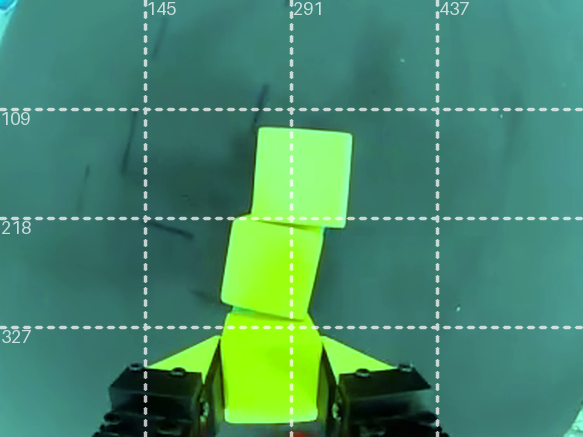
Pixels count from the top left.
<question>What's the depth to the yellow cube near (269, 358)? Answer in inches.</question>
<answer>3.7 inches</answer>
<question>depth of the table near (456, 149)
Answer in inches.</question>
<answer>7.1 inches</answer>
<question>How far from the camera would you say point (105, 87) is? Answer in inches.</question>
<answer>7.7 inches</answer>
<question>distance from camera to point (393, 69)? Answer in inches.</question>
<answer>7.1 inches</answer>
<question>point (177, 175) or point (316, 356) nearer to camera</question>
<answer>point (316, 356)</answer>
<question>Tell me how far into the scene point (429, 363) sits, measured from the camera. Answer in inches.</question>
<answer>7.6 inches</answer>
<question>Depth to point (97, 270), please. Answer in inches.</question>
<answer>8.1 inches</answer>
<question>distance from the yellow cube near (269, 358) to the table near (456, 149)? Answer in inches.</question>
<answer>6.5 inches</answer>
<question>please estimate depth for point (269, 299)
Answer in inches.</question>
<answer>4.2 inches</answer>
